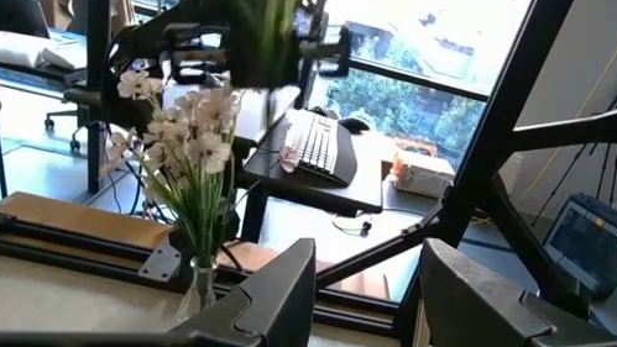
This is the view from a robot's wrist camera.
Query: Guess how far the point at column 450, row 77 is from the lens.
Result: Roughly 3065 mm from the viewpoint.
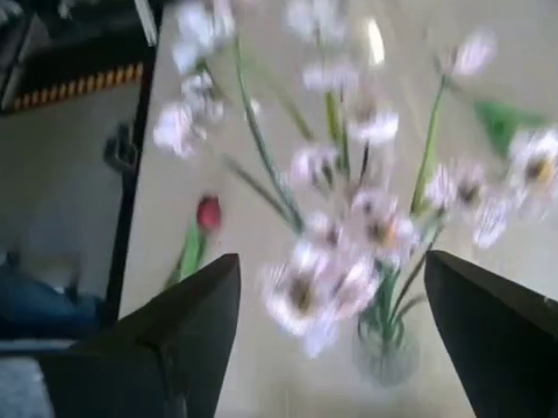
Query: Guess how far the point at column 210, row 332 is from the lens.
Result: Roughly 82 mm from the viewpoint.
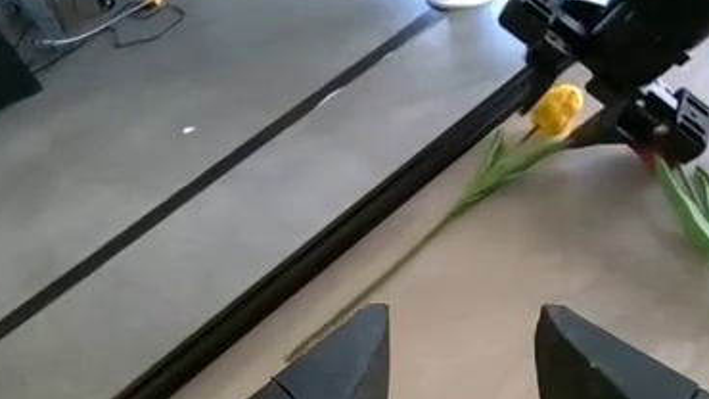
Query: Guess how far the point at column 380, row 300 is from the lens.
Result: Roughly 458 mm from the viewpoint.
